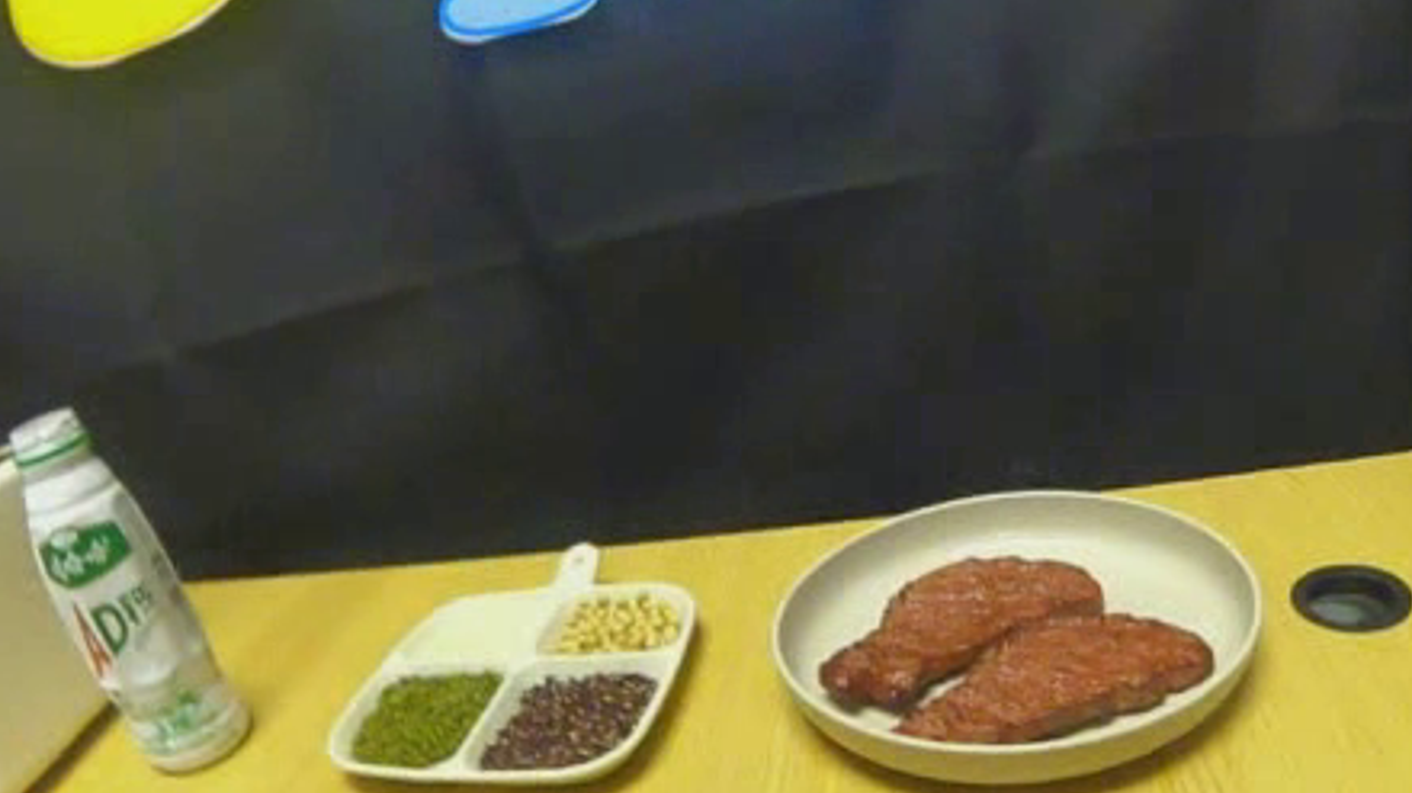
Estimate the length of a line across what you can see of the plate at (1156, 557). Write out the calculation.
Real span ≈ 20.3 cm
Opposite edges: (774, 637), (1256, 637)
Span in the image = 1256 - 774 = 482 px
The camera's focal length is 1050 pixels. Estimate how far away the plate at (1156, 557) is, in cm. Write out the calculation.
Distance = focal length * real span / span in the image = 1050 * 20.3 / 482 = 44.2 cm
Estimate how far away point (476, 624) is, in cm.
50.6
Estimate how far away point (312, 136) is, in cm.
62.6
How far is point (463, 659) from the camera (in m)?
0.474
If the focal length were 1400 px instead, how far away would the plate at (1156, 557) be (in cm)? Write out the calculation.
Distance = focal length * real span / span in the image = 1400 * 20.3 / 482 = 59.0 cm
